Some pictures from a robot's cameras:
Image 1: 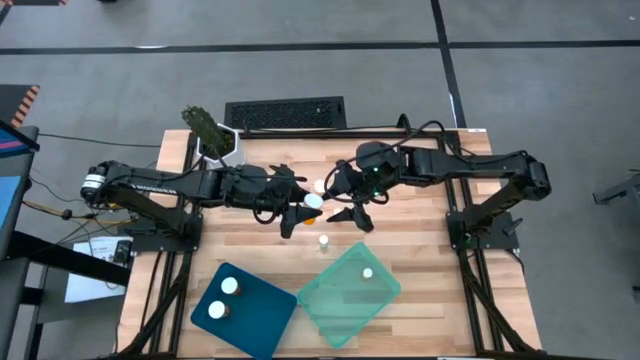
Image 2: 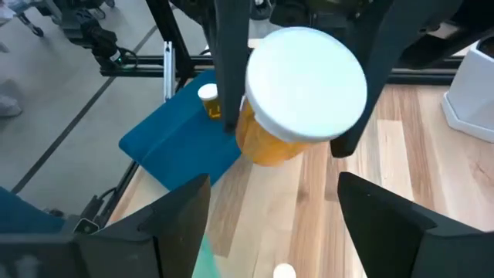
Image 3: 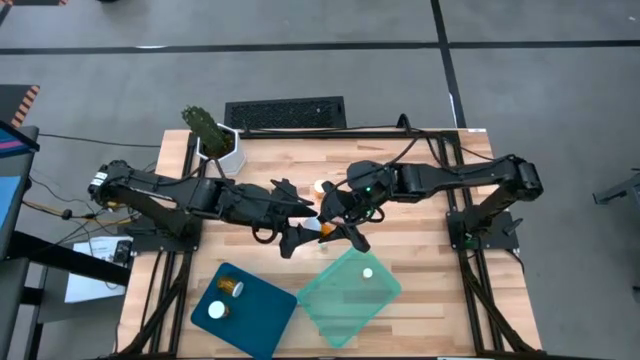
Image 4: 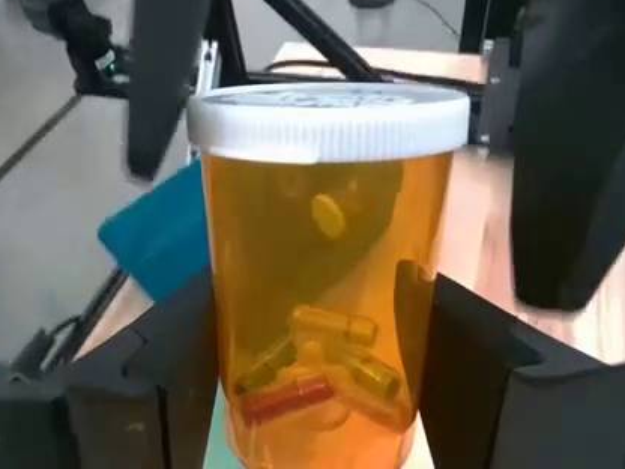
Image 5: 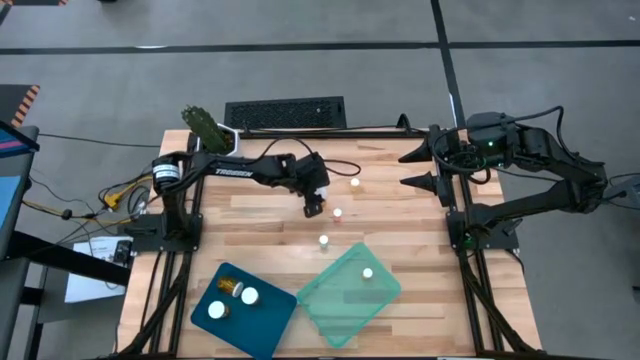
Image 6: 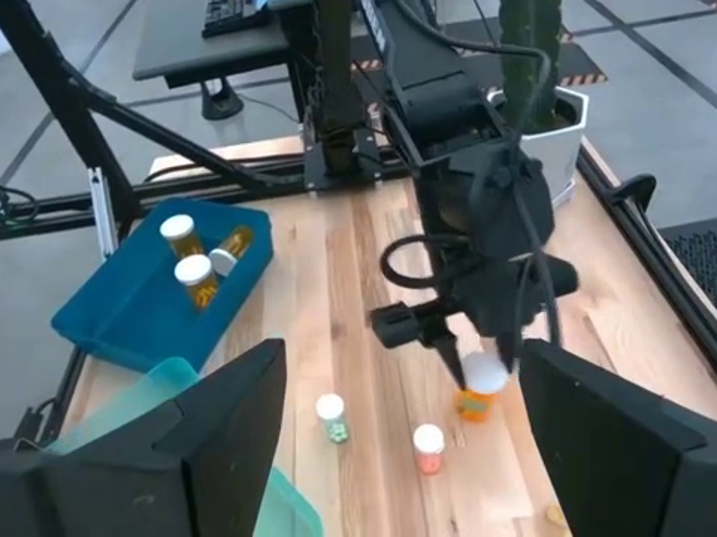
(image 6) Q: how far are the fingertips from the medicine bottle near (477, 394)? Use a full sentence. Measured from the fingertips, the medicine bottle near (477, 394) is 0.407 m away.
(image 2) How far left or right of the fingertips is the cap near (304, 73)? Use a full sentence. Laterally, the cap near (304, 73) lies away from the gripper tips by 0.010 m to the right.
